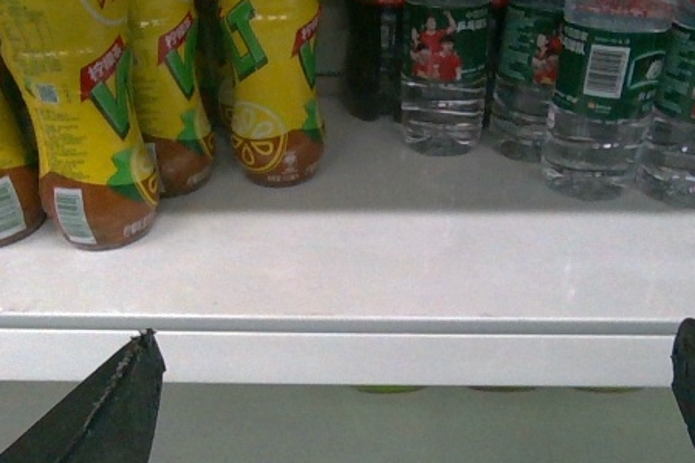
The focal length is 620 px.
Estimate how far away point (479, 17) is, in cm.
43.5
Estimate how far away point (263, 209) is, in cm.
41.7
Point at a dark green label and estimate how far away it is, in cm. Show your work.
Position in the image: (610, 70)
Edges: (561, 65), (657, 79)
Span in the image = sqrt((657 - 561)^2 + (79 - 65)^2) = 97 px
Actual span: about 5.8 cm
Distance from the camera = focal length * actual span / span in the image = 620 * 5.8 / 97 = 37.1 cm
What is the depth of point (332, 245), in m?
0.38
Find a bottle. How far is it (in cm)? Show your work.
Position in the image: (619, 3)
Edges: (565, 4), (669, 24)
Span in the image = sqrt((669 - 565)^2 + (24 - 4)^2) = 106 px
Actual span: about 6.1 cm
Distance from the camera = focal length * actual span / span in the image = 620 * 6.1 / 106 = 35.7 cm
